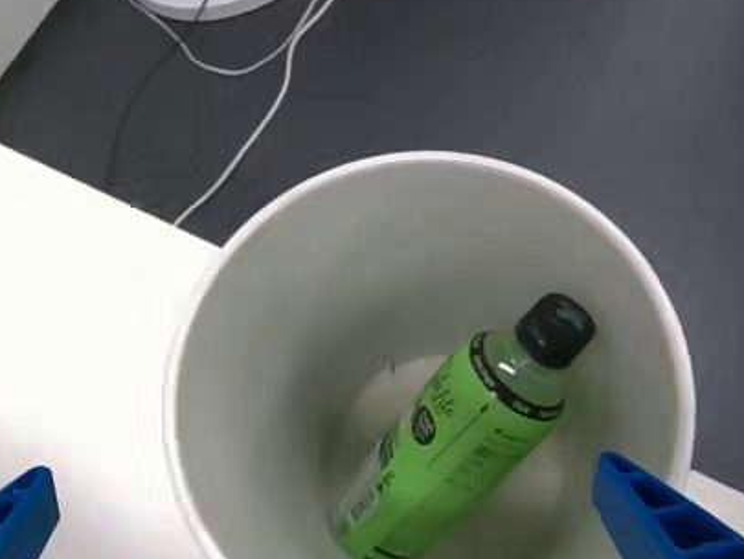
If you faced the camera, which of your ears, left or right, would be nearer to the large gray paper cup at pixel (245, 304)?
right
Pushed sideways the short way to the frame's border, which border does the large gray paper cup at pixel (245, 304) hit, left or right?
left
